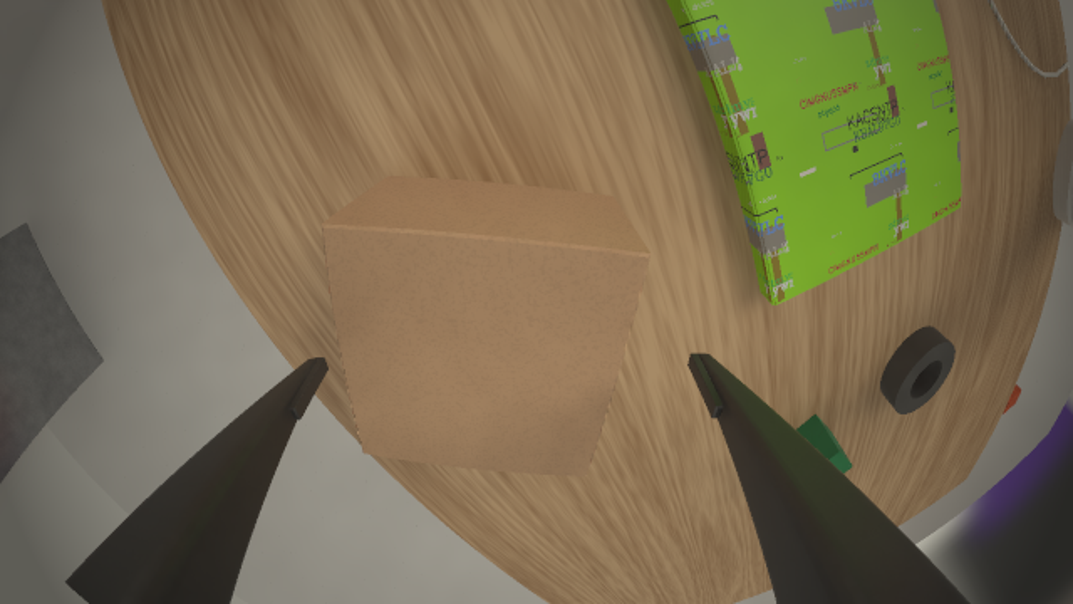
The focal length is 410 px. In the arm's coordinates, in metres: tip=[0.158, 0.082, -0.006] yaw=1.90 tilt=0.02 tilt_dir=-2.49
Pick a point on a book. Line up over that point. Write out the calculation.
Book: at (829, 126)
Where the gripper would land: (502, 355)
Gap right in the image ≈ 0.122 m
Gap up in the image ≈ 0.067 m
Image right, in the arm's axes = (cos(yaw), sin(yaw)) = (cos(1.90), sin(1.90)) = (-0.323, 0.946)
Image up, in the arm's axes = (-sin(yaw), cos(yaw)) = (-0.946, -0.323)
Move = gap right × image right + gap up × image up = 0.122 × (-0.323, 0.946) + 0.067 × (-0.946, -0.323) = (-0.103, 0.094) m
Goal = tip + move = (0.158, 0.082) + (-0.103, 0.094) = (0.055, 0.176) m
Distance to move = √((-0.103)² + 0.094²) = 0.139 m
Lined up before the move (within 0.02 m)? 0.139 ≥ 0.02, so no
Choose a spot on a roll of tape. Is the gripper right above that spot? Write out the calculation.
Roll of tape: at (911, 364)
Where the gripper would land: (502, 355)
Gap right in the image ≈ 0.237 m
Gap up in the image ≈ -0.055 m
Image right, in the arm's axes = (cos(yaw), sin(yaw)) = (cos(1.90), sin(1.90)) = (-0.323, 0.946)
Image up, in the arm's axes = (-sin(yaw), cos(yaw)) = (-0.946, -0.323)
Move = gap right × image right + gap up × image up = 0.237 × (-0.323, 0.946) + (-0.055) × (-0.946, -0.323) = (-0.025, 0.242) m
Goal = tip + move = (0.158, 0.082) + (-0.025, 0.242) = (0.133, 0.324) m
Distance to move = √((-0.025)² + 0.242²) = 0.243 m
Lined up (within 0.02 m)? 0.243 ≥ 0.02, so no
